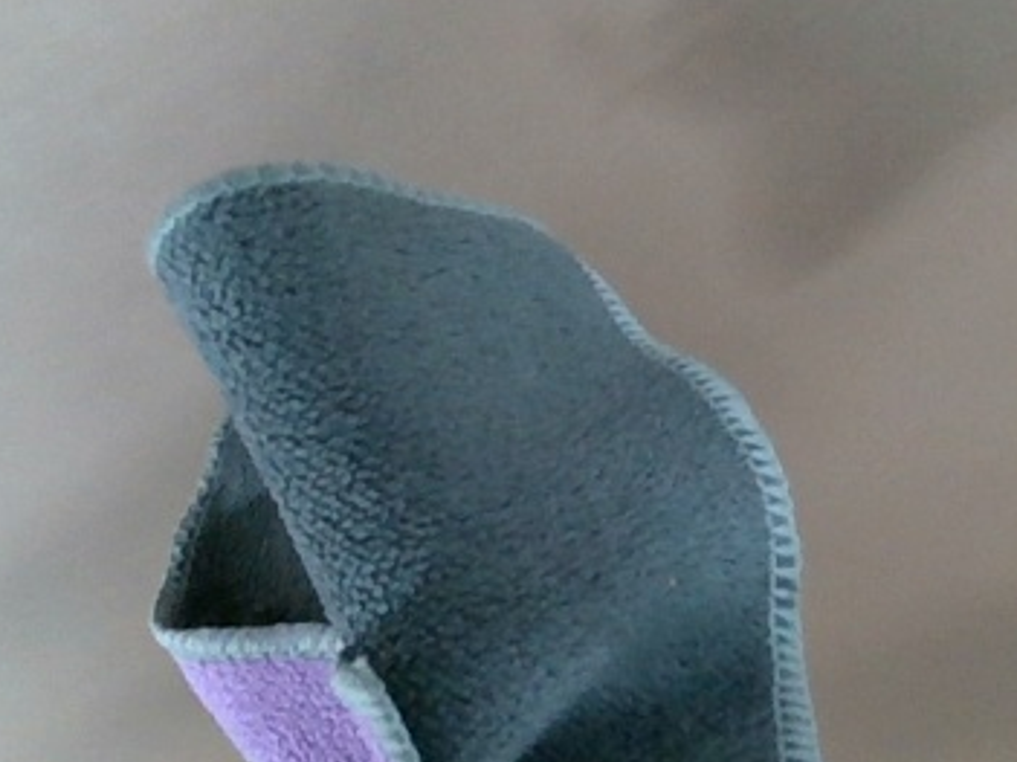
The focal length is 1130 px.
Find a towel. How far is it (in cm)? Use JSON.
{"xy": [482, 583], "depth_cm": 14.1}
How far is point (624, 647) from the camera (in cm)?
14.5
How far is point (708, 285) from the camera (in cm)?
38.7
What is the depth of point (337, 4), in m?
0.340
